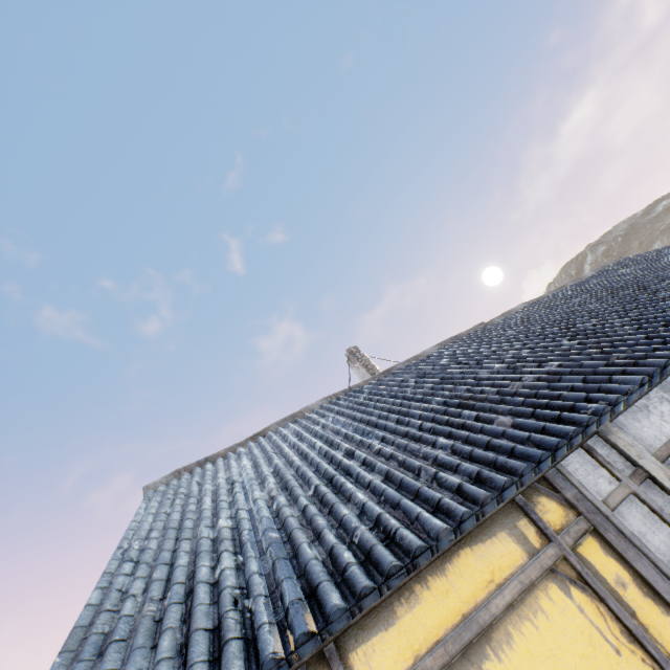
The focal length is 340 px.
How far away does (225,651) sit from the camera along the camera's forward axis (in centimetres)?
175

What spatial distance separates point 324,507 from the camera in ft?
9.49

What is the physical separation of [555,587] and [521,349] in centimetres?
340

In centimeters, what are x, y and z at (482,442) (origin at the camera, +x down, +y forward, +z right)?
(91, 284, 125)

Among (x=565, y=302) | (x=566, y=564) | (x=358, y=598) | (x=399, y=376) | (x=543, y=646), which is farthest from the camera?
(x=565, y=302)

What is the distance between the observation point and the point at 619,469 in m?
2.95

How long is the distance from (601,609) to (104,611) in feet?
11.8

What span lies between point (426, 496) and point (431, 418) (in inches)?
56.6

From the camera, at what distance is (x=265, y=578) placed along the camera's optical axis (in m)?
2.29

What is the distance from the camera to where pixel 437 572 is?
7.93 feet

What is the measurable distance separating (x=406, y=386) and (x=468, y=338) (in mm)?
2654

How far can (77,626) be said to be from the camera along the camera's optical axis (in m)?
2.50

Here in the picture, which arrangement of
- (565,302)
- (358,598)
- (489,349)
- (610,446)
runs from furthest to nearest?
(565,302) > (489,349) > (610,446) > (358,598)

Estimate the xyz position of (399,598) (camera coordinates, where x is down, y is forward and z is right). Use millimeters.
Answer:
(1816, 2311, 444)

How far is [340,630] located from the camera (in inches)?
84.9

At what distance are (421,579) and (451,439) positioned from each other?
3.93 feet

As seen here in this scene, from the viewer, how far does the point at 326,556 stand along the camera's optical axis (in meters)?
2.26

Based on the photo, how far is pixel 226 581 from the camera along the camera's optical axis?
2.32 meters

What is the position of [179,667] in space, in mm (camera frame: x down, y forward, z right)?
(1819, 1833, -851)

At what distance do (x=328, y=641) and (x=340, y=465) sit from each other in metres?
1.52

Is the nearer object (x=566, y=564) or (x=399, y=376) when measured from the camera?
(x=566, y=564)

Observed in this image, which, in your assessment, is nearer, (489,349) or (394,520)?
(394,520)

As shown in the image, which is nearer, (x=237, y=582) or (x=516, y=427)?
(x=237, y=582)
